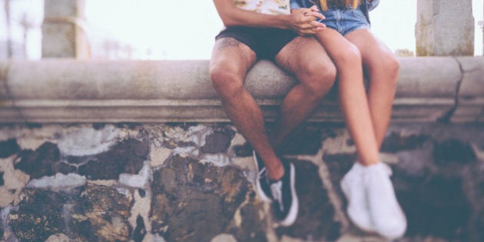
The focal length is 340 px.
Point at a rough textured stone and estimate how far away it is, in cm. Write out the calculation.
Location: (115, 160)
Edge pixels: (78, 171), (148, 150)
Size in the image = √((148 - 78)² + (171 - 150)²) = 73 px
Actual size ≈ 31.2 cm
Depth = focal length × actual size / size in the image = 340 × 31.2 / 73 = 145.3 cm
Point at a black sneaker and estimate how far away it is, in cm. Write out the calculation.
Location: (285, 197)
Edge pixels: (284, 226), (286, 164)
Size in the image = √((286 - 284)² + (226 - 164)²) = 62 px
Actual size ≈ 23.5 cm
Depth = focal length × actual size / size in the image = 340 × 23.5 / 62 = 128.9 cm
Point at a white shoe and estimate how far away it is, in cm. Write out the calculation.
Location: (357, 198)
Edge pixels: (351, 167), (365, 231)
Size in the image = √((365 - 351)² + (231 - 167)²) = 66 px
Actual size ≈ 21.8 cm
Depth = focal length × actual size / size in the image = 340 × 21.8 / 66 = 112.3 cm
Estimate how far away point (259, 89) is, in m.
1.29
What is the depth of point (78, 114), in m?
1.39
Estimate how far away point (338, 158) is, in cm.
136.4
